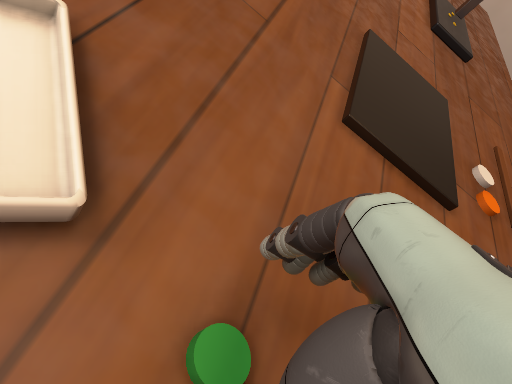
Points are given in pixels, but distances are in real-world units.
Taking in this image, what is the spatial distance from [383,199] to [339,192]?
0.800 ft

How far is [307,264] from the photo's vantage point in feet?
0.72

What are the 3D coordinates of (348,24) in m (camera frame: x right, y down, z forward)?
(0.144, -0.260, 0.605)

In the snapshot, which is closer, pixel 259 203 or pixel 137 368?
pixel 137 368

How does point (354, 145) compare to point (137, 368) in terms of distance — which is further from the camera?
point (354, 145)

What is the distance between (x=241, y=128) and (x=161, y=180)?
0.333 ft

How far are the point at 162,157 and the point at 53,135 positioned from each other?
0.230ft

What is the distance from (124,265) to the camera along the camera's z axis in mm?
220

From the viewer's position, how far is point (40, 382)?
0.568 ft

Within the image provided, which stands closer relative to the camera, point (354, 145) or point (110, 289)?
point (110, 289)

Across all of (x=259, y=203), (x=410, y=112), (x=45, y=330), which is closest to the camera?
(x=45, y=330)

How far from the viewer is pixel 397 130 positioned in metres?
0.48

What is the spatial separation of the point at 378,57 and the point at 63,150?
47.9cm

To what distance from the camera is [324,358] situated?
95 millimetres

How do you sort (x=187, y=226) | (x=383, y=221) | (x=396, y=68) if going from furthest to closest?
(x=396, y=68), (x=187, y=226), (x=383, y=221)

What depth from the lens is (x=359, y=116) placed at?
44.1 centimetres

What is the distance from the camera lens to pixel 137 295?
0.22 metres

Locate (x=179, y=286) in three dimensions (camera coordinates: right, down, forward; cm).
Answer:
(-4.6, 5.6, 23.2)

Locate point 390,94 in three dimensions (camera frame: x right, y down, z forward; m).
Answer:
(0.180, -0.131, 0.523)

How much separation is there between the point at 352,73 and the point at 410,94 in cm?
10.5

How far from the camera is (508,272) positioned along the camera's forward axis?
3.53 inches

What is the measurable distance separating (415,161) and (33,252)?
408mm

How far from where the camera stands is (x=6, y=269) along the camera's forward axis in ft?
0.61
